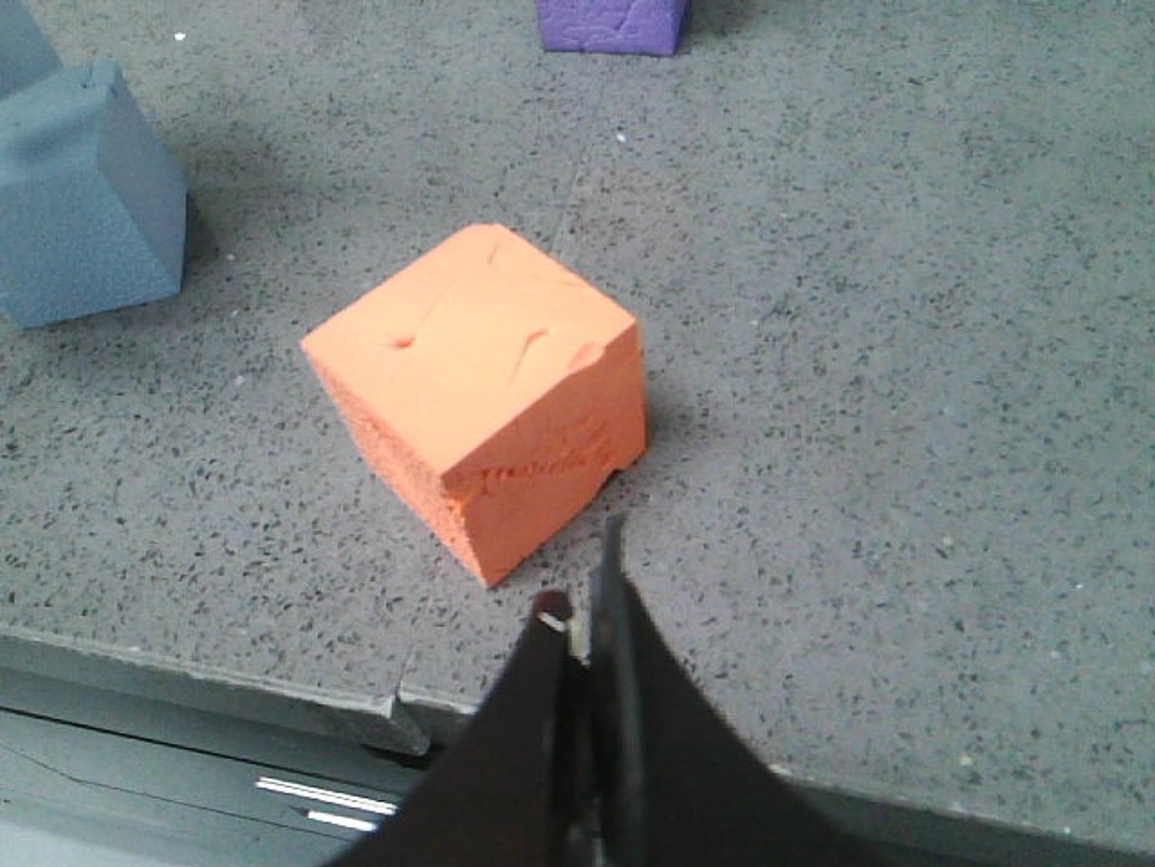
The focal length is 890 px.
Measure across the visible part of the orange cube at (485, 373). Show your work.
Actual span: about 8.1 cm
Edge pixels: (397, 273), (593, 495)
Apparent span = sqrt((593 - 397)^2 + (495 - 273)^2) = 296 px
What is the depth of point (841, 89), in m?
0.358
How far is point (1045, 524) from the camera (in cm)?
23.8
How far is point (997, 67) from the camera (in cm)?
35.5
